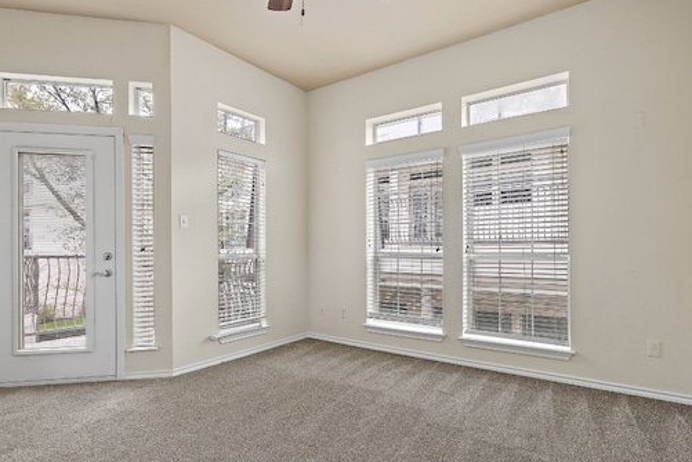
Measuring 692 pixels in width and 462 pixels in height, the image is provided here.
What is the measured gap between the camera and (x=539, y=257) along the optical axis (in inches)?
137

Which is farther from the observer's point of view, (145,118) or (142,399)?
(145,118)

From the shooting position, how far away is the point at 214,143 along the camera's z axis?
4.21 m

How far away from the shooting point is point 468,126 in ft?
12.9

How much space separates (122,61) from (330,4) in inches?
76.8

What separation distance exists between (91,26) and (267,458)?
3904 mm

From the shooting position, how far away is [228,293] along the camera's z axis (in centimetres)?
432

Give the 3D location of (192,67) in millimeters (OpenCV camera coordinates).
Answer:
(-1469, -1570, 4018)

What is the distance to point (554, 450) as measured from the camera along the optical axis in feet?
7.17

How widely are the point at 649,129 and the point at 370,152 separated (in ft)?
8.64

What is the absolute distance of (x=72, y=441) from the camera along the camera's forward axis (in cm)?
244

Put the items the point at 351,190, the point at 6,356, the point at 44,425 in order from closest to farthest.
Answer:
1. the point at 44,425
2. the point at 6,356
3. the point at 351,190

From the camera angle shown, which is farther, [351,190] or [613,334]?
[351,190]

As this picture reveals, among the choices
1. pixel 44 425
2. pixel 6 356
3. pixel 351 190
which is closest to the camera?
pixel 44 425

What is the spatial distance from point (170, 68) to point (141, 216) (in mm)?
1381

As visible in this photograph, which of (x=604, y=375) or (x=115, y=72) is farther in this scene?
(x=115, y=72)

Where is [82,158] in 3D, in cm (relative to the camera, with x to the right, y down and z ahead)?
(-233, -63, 369)

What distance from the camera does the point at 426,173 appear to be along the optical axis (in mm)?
4240

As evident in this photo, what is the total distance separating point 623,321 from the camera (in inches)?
119

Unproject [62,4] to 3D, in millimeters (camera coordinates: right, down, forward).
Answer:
(-2358, -1878, 3559)

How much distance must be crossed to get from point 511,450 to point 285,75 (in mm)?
4411

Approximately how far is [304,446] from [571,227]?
272 centimetres

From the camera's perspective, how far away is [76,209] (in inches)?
144
